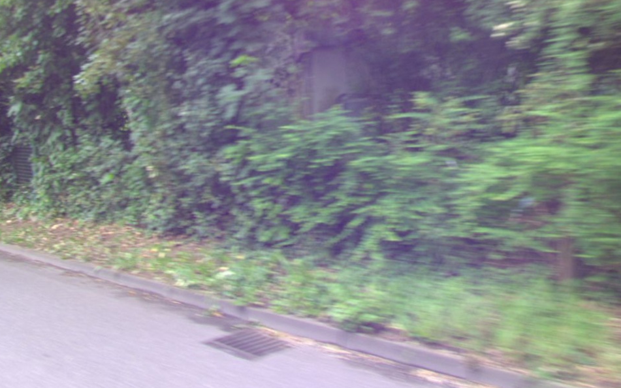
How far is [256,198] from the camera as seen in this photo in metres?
6.19

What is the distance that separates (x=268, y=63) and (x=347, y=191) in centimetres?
131

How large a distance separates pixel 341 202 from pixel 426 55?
7.68 feet

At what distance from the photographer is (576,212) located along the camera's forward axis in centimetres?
422

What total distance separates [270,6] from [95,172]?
315 centimetres

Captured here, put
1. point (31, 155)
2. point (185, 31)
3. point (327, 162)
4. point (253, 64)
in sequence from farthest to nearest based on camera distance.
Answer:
1. point (31, 155)
2. point (185, 31)
3. point (253, 64)
4. point (327, 162)

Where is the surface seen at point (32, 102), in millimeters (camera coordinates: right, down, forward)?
(-3949, -1279, 9308)

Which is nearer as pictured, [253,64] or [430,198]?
[430,198]

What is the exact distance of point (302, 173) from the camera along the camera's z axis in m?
5.67

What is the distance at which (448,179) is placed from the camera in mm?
5075

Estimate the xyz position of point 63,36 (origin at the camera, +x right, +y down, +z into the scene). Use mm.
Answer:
(-3258, -2009, 8502)

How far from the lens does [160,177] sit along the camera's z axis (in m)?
6.80

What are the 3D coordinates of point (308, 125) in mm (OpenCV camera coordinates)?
(-16, -589, 5716)

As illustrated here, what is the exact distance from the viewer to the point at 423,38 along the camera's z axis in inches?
265

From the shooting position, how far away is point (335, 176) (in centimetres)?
567

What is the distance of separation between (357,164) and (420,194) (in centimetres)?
57

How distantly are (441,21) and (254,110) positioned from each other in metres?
2.35

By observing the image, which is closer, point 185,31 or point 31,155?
point 185,31

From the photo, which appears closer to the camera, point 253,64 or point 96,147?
point 253,64

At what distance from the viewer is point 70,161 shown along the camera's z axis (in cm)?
858

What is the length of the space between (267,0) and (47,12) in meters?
3.63

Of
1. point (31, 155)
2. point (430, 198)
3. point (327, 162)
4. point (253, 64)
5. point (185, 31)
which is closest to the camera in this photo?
point (430, 198)

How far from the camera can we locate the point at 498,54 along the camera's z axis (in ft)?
20.6
